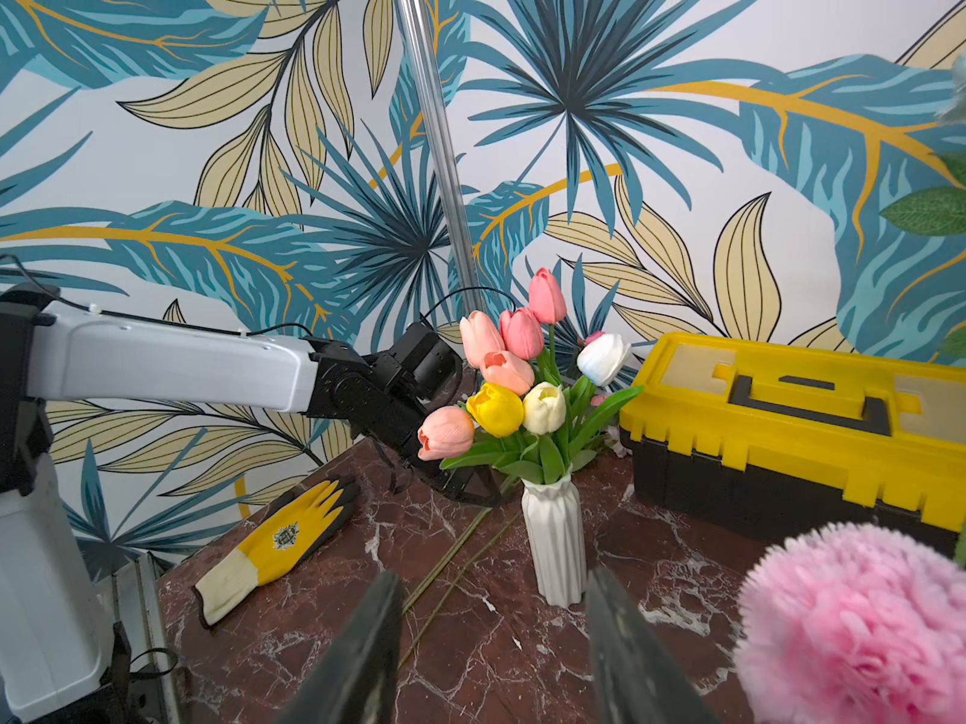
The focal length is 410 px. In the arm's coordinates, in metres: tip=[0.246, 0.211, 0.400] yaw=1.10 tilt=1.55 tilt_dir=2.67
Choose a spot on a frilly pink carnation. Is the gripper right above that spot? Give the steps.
Frilly pink carnation: pixel (901, 627)
Spot straight below the gripper: below the image
Error right in the image ≈ 0.106 m
Error up in the image ≈ 0.006 m
Image right, in the arm's axes = (cos(yaw), sin(yaw)) = (cos(1.10), sin(1.10)) = (0.454, 0.891)
Image up, in the arm's axes = (-sin(yaw), cos(yaw)) = (-0.891, 0.454)
Move = error right × image right + error up × image up = 0.106 × (0.454, 0.891) + 0.006 × (-0.891, 0.454) = (0.043, 0.097) m
Target = tip + move = (0.246, 0.211) + (0.043, 0.097) = (0.289, 0.308) m
Length of the move = √(0.043² + 0.097²) = 0.106 m
Lined up (within 0.02 m)? 0.106 ≥ 0.02, so no
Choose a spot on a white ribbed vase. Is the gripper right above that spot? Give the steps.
White ribbed vase: pixel (556, 539)
Spot straight below the gripper: below the image
Error right in the image ≈ 0.023 m
Error up in the image ≈ 0.227 m
Image right, in the arm's axes = (cos(yaw), sin(yaw)) = (cos(1.10), sin(1.10)) = (0.454, 0.891)
Image up, in the arm's axes = (-sin(yaw), cos(yaw)) = (-0.891, 0.454)
Move = error right × image right + error up × image up = 0.023 × (0.454, 0.891) + 0.227 × (-0.891, 0.454) = (-0.192, 0.124) m
Target = tip + move = (0.246, 0.211) + (-0.192, 0.124) = (0.054, 0.335) m
Length of the move = √((-0.192)² + 0.124²) = 0.229 m
Lined up (within 0.02 m)? 0.229 ≥ 0.02, so no
